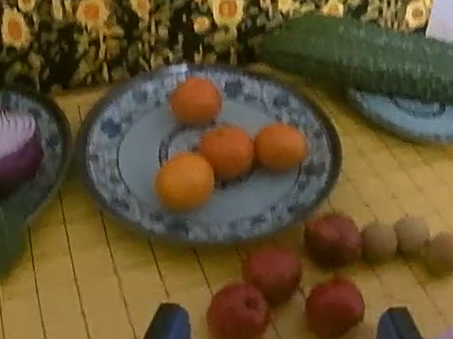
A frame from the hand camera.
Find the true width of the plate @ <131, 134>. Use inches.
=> 6.9
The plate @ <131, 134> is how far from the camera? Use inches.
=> 12.9
